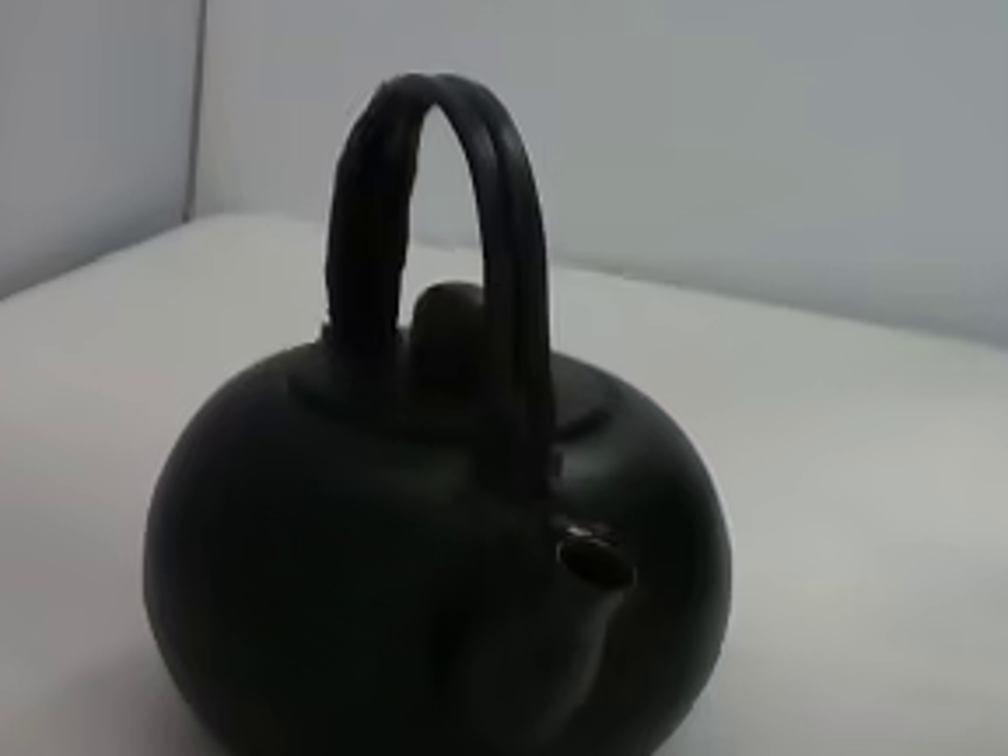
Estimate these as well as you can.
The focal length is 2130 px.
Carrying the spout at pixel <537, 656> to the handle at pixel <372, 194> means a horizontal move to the left in the frame.
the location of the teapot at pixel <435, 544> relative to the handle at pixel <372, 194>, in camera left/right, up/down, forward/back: 1.4 cm right, 7.2 cm down and 3.6 cm back
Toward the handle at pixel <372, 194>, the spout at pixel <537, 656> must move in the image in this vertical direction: up.
